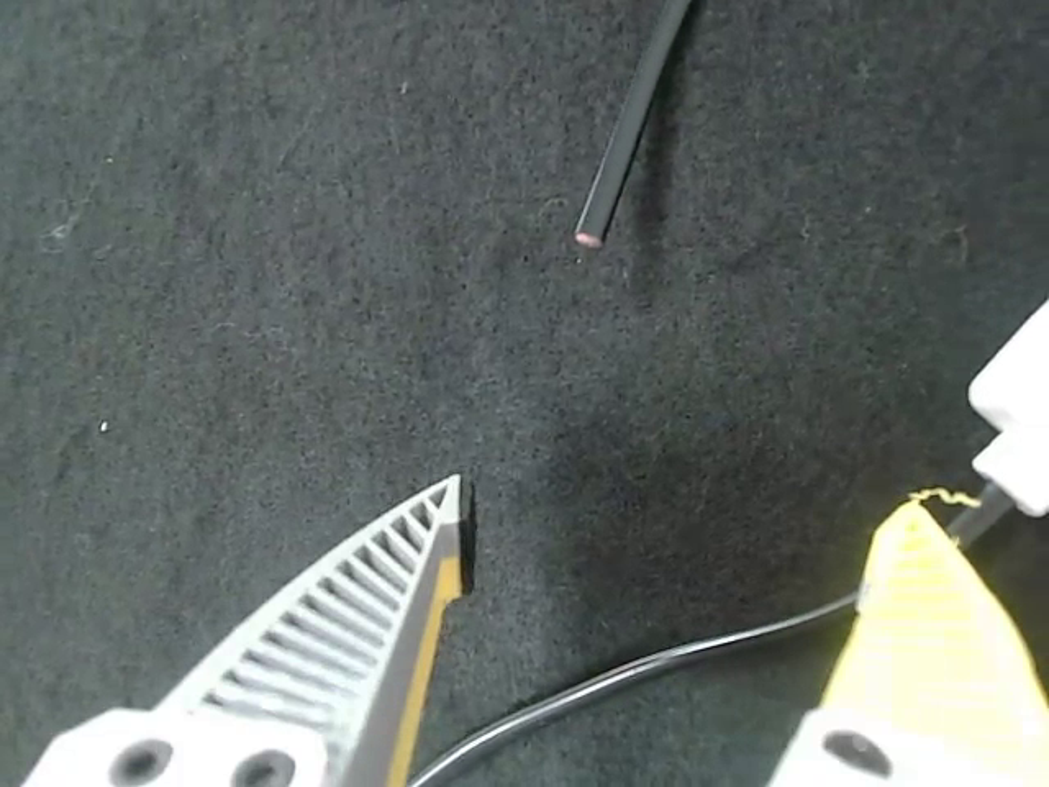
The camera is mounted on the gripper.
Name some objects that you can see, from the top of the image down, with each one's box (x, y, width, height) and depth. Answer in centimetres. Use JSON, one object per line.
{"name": "black cable", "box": [575, 0, 118, 249], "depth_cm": 14.5}
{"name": "white plastic connector", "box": [969, 302, 80, 214], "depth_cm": 11.2}
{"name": "black cable", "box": [408, 484, 605, 303], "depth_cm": 12.2}

